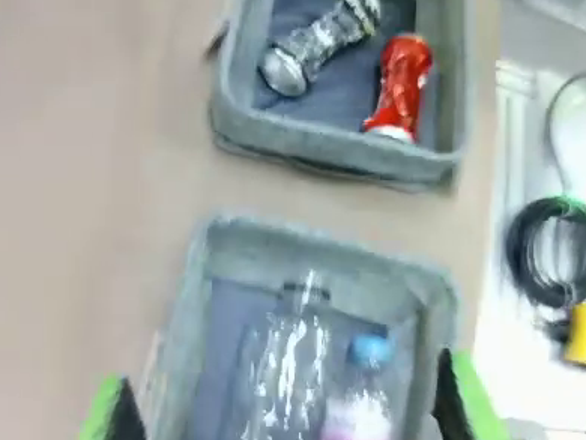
Prompt: How far off is the spot at 442,296 from whoever took this picture, in cm? Reply in plain English.
Response: 44.3 cm or so.

Prompt: Depth to the spot at 317,397, please. I need it in cm. Reply in plain English.
Response: It's about 45.3 cm away.

Prompt: Tell me if the spot at 137,90 is nearer to the camera than 40 cm. Yes or no?
Response: No

Prompt: Distance of the spot at 573,8 from the lens, in cm? Reply in plain English.
Response: Roughly 173.0 cm from the viewpoint.

Prompt: Is it the case that the spot at 377,99 lies farther from the camera than the spot at 236,368? Yes or no?
Response: Yes

Prompt: Where along the depth axis is the spot at 271,86, counting from the camera, in cm? Reply in plain English.
Response: Looks like 51.7 cm.

Prompt: What distance separates the spot at 377,99 from the spot at 317,397, in cm? Reply in plain English.
Response: That's roughly 29.9 cm.

